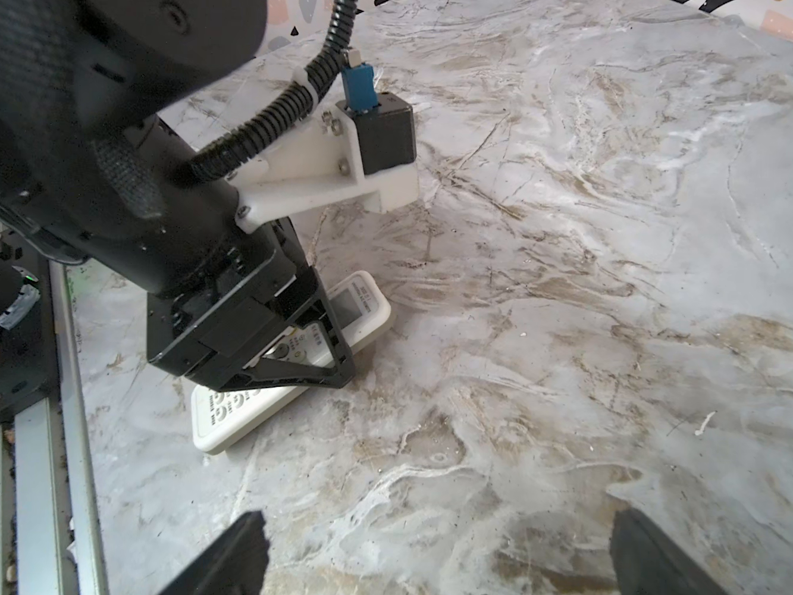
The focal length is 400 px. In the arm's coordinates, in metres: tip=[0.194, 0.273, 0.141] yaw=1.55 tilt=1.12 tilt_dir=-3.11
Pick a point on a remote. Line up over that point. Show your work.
Remote: pixel (226, 414)
Going straight down, the gripper lands at: (466, 580)
Gap right in the picture ≈ -0.135 m
Gap up in the picture ≈ 0.077 m
Picture right, in the arm's axes = (cos(yaw), sin(yaw)) = (cos(1.55), sin(1.55)) = (0.021, 1.000)
Picture up, in the arm's axes = (-sin(yaw), cos(yaw)) = (-1.000, 0.021)
Move = gap right * picture right + gap up * picture up = -0.135 * (0.021, 1.000) + 0.077 * (-1.000, 0.021) = (-0.080, -0.133) m
Target = tip + move = (0.194, 0.273) + (-0.080, -0.133) = (0.114, 0.140) m
Distance to move = sqrt((-0.080)^2 + (-0.133)^2) = 0.155 m
Lined up to begin with (within 0.02 m)? 0.155 >= 0.02, so no
